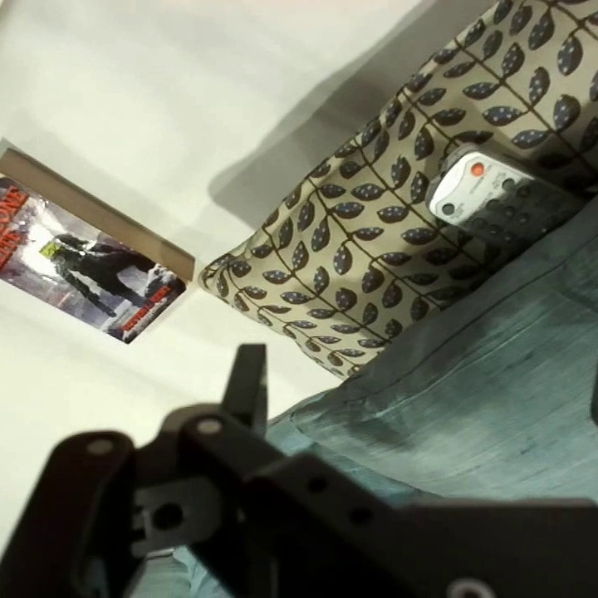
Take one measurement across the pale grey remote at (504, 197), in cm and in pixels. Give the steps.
Physical span ≈ 4.5 cm
Edges: (484, 238), (519, 168)
Apparent span = √((519 − 484)² + (238 − 168)²) = 78 px
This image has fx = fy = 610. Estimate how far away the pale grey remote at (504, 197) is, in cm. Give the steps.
Depth = focal length × physical span / apparent span = 610 × 4.5 / 78 = 35.2 cm
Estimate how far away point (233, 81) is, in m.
0.448
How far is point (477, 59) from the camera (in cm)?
36.2
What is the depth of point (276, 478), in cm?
9.1
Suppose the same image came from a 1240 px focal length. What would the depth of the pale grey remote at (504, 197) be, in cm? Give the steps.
Depth = focal length × physical span / apparent span = 1240 × 4.5 / 78 = 71.5 cm
